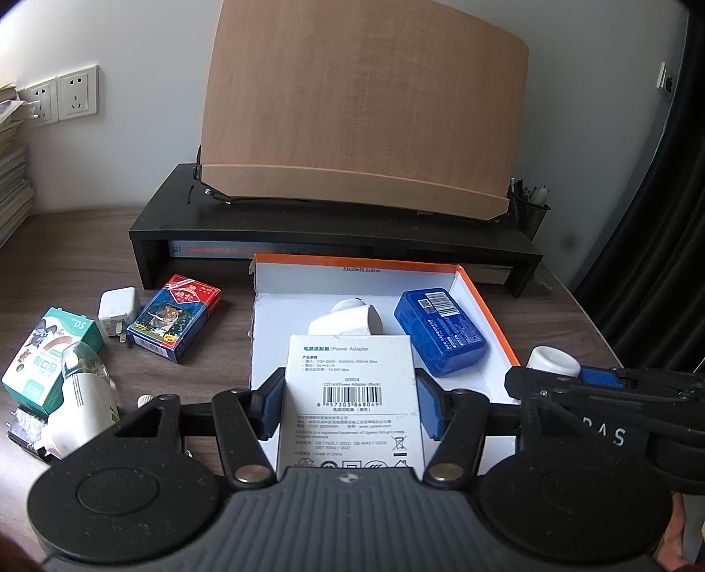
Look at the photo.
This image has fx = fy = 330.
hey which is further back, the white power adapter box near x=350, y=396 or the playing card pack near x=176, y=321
That would be the playing card pack.

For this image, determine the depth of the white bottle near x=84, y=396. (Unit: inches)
6.3 in from the camera.

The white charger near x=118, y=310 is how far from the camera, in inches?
The depth is 9.9 in.

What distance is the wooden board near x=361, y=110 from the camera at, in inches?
Somewhere near 12.6 in.

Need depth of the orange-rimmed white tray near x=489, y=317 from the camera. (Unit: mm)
308 mm from the camera.

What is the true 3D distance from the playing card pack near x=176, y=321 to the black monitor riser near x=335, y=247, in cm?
Roughly 17.5 cm.

